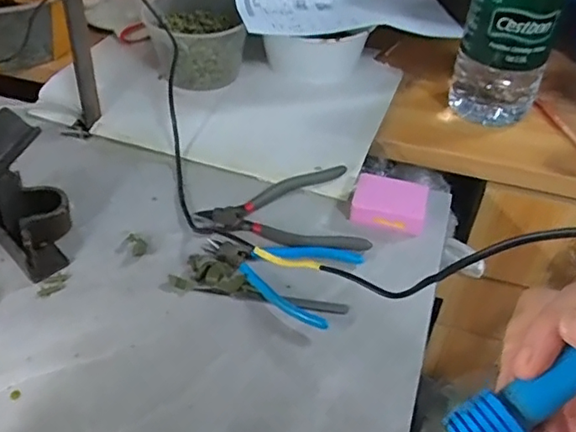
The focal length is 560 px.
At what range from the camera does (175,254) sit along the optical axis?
55.7 cm

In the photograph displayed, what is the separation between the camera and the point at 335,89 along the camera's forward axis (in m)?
0.789

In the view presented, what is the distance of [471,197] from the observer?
715 mm

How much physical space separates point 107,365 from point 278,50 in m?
0.488

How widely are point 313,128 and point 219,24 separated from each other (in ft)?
0.681

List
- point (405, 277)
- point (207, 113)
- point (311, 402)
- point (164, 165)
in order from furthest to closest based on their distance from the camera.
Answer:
point (207, 113) → point (164, 165) → point (405, 277) → point (311, 402)

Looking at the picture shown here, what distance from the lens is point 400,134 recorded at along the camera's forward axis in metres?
0.720

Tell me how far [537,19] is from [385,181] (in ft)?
0.843

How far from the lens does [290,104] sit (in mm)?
771

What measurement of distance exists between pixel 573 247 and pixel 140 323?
1.696 ft

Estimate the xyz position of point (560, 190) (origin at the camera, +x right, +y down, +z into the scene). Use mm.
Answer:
(319, -30, 657)

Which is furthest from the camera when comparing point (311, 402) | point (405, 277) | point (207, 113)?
point (207, 113)

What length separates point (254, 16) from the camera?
73.3 cm

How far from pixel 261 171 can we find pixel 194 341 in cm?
24.4

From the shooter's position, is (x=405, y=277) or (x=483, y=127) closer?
(x=405, y=277)

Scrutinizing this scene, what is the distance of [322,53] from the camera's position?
29.30 inches

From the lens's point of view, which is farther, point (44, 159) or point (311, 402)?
point (44, 159)

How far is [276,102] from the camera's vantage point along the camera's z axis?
30.24 inches

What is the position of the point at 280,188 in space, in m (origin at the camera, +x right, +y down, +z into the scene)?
(-0.008, -0.031, 0.639)

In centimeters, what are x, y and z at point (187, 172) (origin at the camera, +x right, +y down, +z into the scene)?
(-11.6, -5.0, 65.2)

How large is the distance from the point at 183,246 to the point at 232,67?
13.00 inches

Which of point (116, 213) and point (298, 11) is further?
point (298, 11)

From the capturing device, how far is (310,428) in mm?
425
